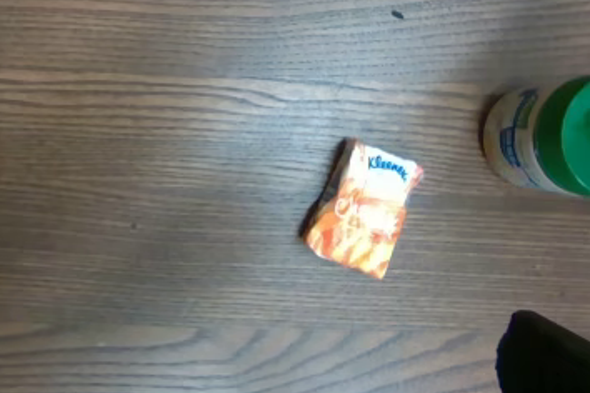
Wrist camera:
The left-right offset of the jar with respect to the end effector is 0.179 m to the right.
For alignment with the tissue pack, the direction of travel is right.
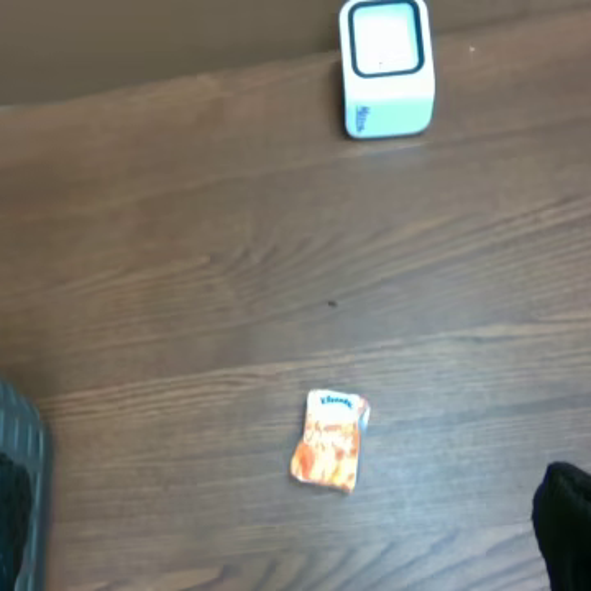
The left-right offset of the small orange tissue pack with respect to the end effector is 0.041 m to the right.
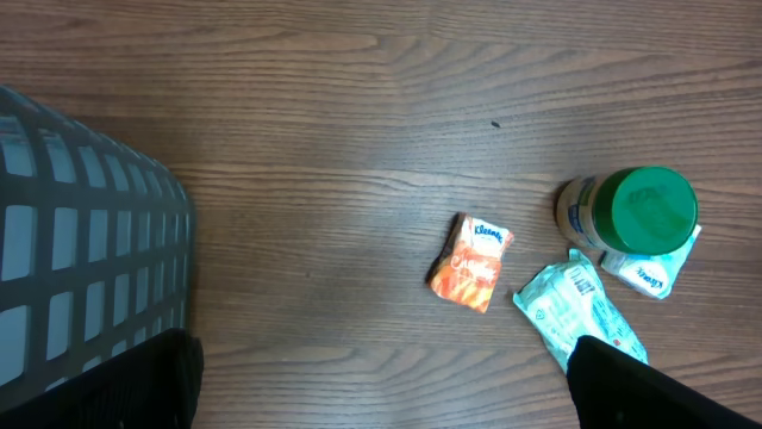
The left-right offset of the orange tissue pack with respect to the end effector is 0.077 m to the right.
